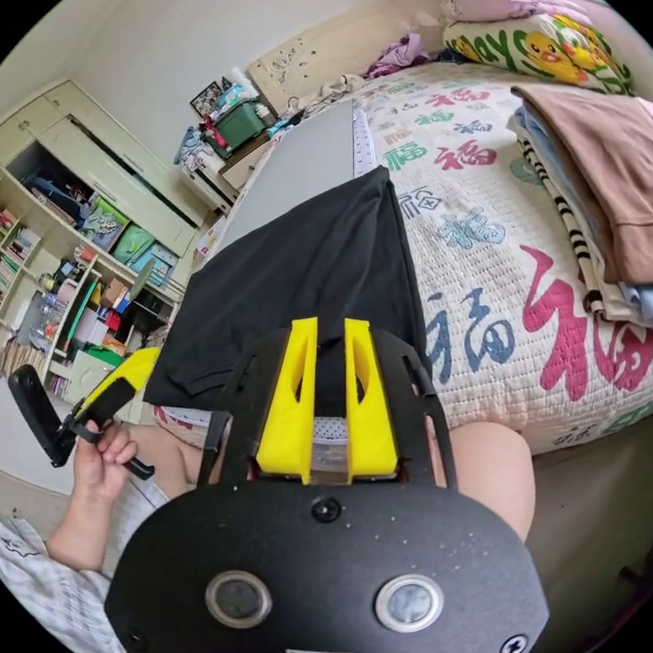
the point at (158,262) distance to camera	106 inches.
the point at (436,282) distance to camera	14 inches.
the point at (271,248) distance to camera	22 inches.
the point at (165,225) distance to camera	106 inches.
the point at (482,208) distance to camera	14 inches.
